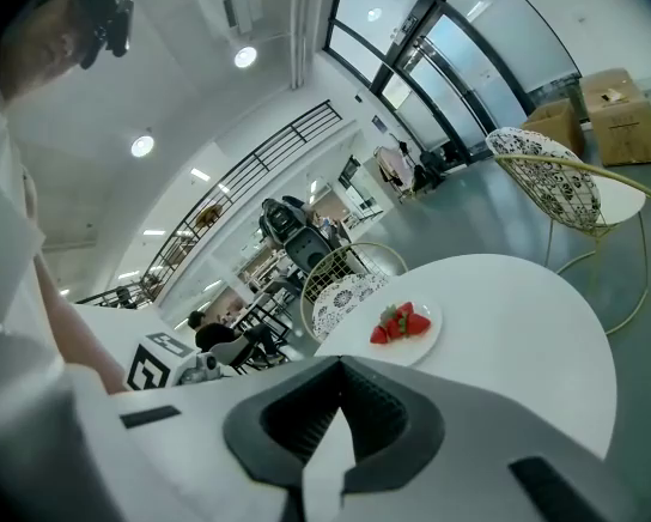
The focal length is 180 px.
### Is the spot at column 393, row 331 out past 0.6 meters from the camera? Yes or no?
no

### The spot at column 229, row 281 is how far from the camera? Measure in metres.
4.65 meters

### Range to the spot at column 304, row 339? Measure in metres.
2.34 meters

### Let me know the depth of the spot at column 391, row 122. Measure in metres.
3.52 meters

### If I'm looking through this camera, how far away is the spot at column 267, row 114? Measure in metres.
4.29 meters

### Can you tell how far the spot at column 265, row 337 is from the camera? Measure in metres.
2.23 meters

